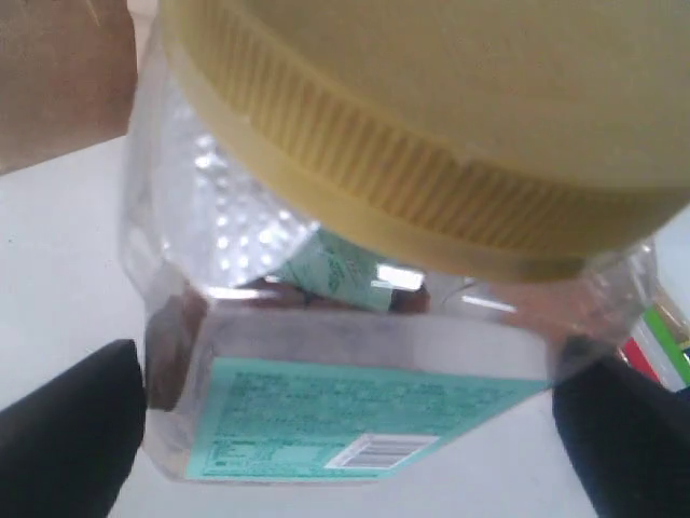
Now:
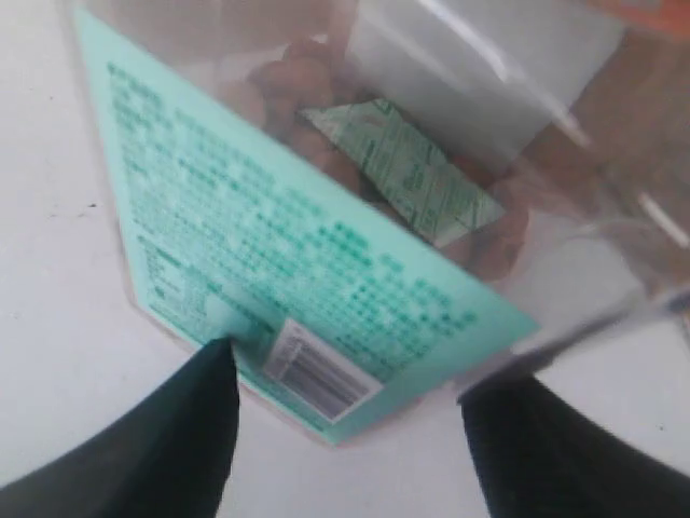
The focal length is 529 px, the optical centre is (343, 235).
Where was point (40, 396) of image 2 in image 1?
out of view
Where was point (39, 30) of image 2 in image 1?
out of view
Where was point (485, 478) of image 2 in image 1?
on the gripper
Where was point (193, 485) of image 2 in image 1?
on the gripper
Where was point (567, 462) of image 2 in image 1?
on the gripper
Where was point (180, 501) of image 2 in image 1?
on the gripper
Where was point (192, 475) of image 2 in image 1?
on the gripper
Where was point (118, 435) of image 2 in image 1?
on the gripper
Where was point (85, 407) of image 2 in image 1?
out of view
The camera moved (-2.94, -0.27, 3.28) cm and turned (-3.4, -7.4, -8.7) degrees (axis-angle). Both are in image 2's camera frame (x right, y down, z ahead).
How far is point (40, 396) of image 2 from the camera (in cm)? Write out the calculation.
Same point in image 1: out of view, so can't triangulate
Estimated depth ≈ 14.1 cm
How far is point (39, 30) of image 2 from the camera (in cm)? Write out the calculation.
Same point in image 1: out of view, so can't triangulate
Estimated depth ≈ 19.4 cm
